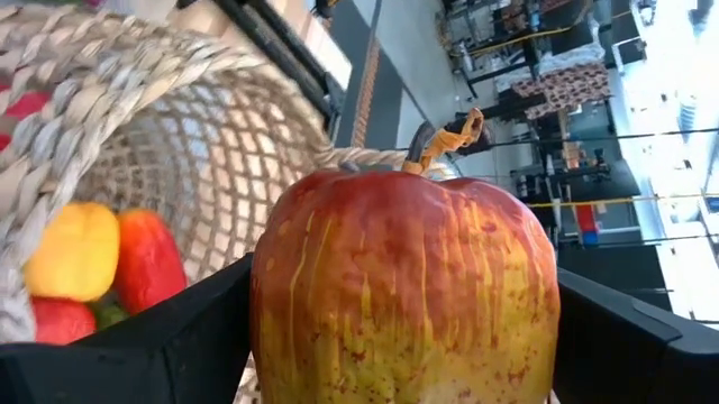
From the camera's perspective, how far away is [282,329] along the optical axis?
0.071 meters

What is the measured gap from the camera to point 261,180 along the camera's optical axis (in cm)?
40.6

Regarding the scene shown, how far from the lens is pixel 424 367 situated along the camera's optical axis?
0.219 ft

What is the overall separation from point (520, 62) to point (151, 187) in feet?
14.967

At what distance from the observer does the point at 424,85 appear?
11.141ft

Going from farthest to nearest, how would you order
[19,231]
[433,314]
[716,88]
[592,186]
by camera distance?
[716,88], [592,186], [19,231], [433,314]

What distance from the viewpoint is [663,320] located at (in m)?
0.066

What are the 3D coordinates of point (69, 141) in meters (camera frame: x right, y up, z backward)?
(-0.119, 0.026, -0.149)

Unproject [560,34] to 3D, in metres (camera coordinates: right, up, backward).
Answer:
(2.196, 1.848, -3.900)

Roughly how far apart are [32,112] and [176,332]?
154 mm

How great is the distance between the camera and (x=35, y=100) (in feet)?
0.512

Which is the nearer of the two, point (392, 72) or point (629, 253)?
point (392, 72)

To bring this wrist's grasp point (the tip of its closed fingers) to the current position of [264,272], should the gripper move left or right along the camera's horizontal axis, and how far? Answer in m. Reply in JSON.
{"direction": "left", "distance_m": 0.030}

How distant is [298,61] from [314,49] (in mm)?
69

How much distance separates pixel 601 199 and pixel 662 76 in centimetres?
222.6

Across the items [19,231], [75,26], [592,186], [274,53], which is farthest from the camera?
[592,186]

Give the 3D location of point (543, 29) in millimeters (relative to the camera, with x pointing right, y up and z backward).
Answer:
(2043, 1924, -3957)

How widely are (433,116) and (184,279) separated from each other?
3394 millimetres

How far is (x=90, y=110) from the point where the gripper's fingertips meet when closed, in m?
0.147

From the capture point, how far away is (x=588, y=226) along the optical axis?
4156mm

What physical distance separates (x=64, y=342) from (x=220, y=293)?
0.267 m

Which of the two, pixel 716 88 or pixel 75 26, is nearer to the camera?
pixel 75 26

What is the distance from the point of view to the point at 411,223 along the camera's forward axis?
0.236 feet

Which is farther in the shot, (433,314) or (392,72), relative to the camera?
(392,72)

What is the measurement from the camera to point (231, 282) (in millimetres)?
83

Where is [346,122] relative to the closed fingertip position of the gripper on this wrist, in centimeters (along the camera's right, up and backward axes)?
(-7.3, 51.7, -210.4)

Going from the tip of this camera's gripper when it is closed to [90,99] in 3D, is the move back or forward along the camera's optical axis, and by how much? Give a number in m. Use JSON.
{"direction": "forward", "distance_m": 0.049}
